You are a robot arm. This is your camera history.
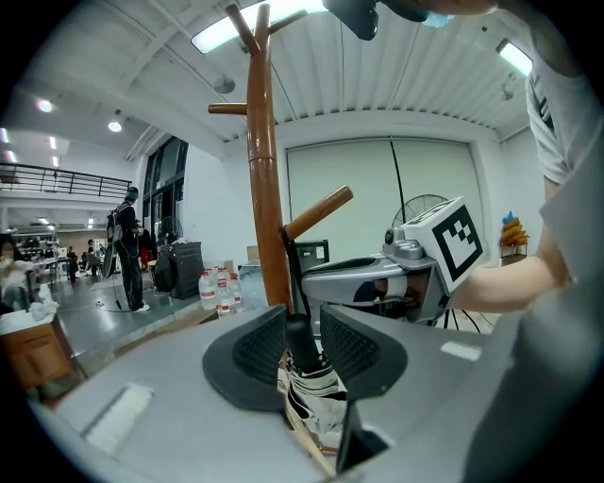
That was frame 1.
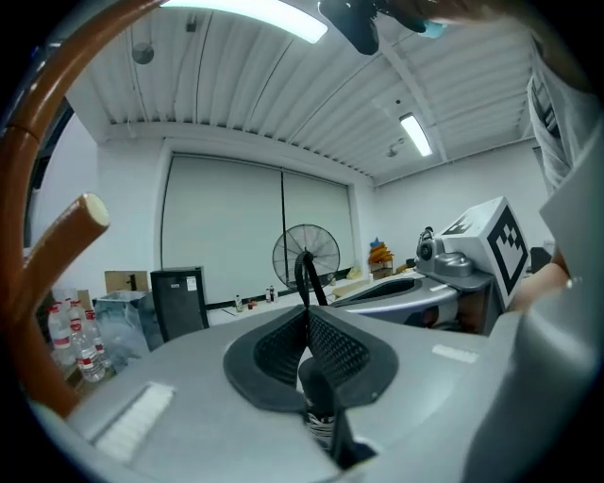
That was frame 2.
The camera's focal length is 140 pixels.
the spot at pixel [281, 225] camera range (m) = 2.1
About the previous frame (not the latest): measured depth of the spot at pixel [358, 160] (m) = 1.8
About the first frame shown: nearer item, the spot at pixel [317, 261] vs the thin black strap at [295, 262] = thin black strap at [295, 262]
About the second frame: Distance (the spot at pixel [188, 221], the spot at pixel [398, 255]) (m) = 4.0
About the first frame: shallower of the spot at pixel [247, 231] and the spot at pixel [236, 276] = spot at pixel [236, 276]
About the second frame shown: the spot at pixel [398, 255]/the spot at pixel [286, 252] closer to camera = spot at pixel [286, 252]
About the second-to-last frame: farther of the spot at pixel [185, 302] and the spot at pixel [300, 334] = spot at pixel [185, 302]
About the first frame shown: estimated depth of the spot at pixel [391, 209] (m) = 1.8
